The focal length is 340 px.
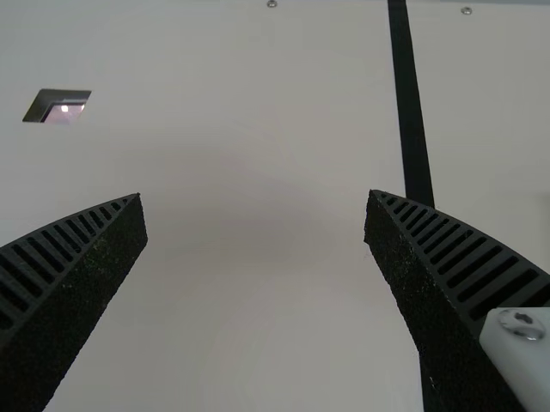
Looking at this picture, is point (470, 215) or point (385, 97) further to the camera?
point (385, 97)

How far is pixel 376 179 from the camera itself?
0.323 meters

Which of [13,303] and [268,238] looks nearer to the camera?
[13,303]

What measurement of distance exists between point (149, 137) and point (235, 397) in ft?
0.848

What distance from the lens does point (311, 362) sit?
0.819ft

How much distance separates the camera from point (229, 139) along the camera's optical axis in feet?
1.143

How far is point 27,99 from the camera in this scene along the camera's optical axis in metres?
0.381

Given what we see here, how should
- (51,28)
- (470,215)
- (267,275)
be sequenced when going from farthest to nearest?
(51,28)
(470,215)
(267,275)

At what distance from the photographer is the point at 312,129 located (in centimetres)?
35.2

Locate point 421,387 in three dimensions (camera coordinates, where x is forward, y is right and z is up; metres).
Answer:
(0.240, 0.105, -0.131)

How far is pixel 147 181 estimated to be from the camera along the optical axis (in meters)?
0.327

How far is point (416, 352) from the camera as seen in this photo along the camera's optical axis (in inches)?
9.89

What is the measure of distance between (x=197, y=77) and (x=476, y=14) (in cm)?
37.2

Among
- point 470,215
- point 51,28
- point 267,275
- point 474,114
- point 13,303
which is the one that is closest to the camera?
point 13,303

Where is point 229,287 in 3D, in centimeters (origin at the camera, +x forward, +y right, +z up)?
(27.7, -3.8, -6.8)

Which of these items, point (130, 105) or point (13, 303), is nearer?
point (13, 303)

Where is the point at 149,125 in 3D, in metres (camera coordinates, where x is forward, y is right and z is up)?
(0.359, -0.135, 0.085)

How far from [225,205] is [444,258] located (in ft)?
0.808

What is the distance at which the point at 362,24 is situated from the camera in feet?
1.415

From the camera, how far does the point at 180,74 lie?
15.55 inches

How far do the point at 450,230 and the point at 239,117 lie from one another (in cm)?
30.3

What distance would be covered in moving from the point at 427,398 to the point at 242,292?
155 millimetres

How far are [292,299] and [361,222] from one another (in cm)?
9.2
